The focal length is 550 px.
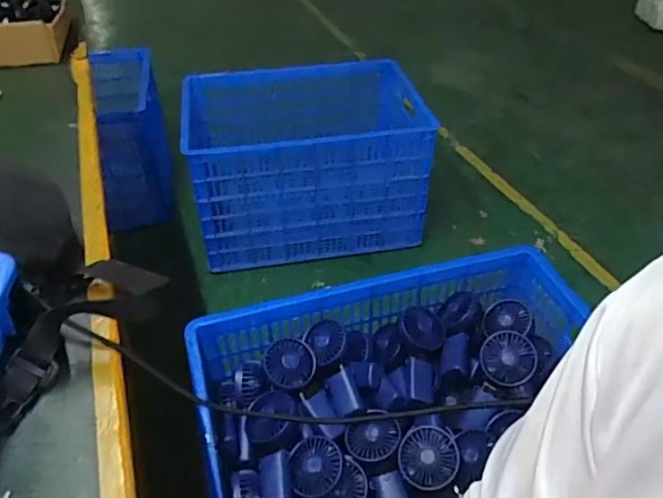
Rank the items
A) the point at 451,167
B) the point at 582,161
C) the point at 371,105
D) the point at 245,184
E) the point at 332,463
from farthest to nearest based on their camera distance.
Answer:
the point at 582,161, the point at 451,167, the point at 371,105, the point at 245,184, the point at 332,463

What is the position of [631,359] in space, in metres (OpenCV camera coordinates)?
(0.124, 0.046, 0.227)

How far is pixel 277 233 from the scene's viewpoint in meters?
1.534

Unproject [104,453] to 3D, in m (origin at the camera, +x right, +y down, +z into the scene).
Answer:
(-0.166, 0.150, 0.403)

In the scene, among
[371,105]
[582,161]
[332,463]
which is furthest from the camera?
[582,161]

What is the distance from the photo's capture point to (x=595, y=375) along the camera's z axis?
0.810ft

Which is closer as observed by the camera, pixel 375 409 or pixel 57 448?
pixel 57 448

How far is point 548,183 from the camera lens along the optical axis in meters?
1.838

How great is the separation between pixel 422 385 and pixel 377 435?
4.32 inches

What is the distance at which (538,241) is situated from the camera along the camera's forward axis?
1646 mm

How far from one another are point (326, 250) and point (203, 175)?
42.0 centimetres

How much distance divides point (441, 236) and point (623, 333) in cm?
144.2

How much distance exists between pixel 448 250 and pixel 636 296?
1.420 m

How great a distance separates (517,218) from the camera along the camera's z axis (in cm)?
174.3

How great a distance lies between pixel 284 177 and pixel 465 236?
1.971 ft

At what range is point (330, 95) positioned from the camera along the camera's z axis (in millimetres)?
1621

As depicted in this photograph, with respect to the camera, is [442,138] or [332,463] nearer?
[332,463]

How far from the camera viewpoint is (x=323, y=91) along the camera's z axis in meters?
1.624

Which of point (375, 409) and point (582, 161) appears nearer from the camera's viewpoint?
point (375, 409)

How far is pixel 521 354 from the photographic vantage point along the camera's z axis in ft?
2.960

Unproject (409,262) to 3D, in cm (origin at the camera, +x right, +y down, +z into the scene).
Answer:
(23.3, 4.1, 163.9)

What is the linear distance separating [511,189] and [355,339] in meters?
1.067

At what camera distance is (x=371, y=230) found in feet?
5.142
